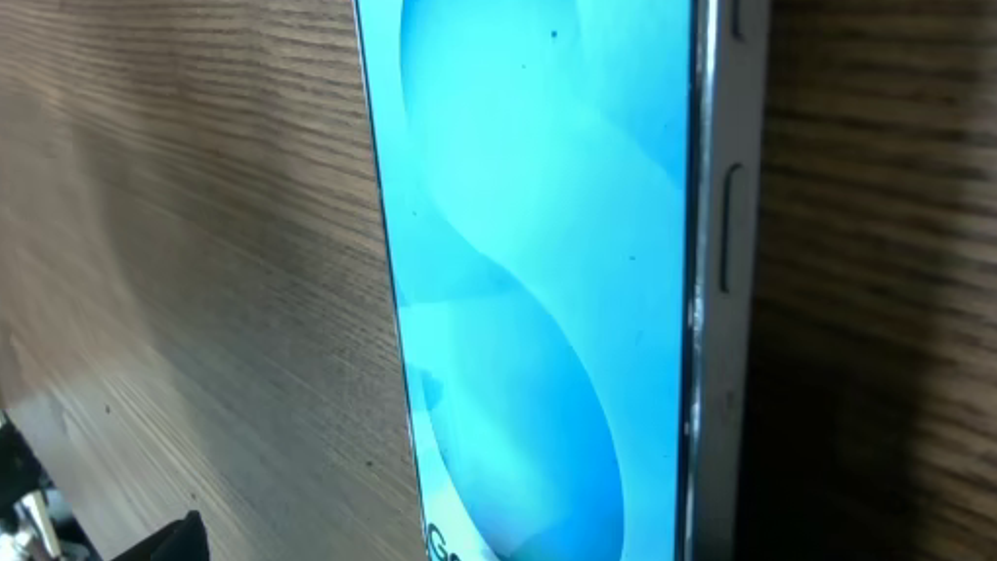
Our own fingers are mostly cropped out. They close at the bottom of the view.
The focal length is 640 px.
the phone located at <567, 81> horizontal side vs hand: Right
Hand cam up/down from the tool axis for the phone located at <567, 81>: Up
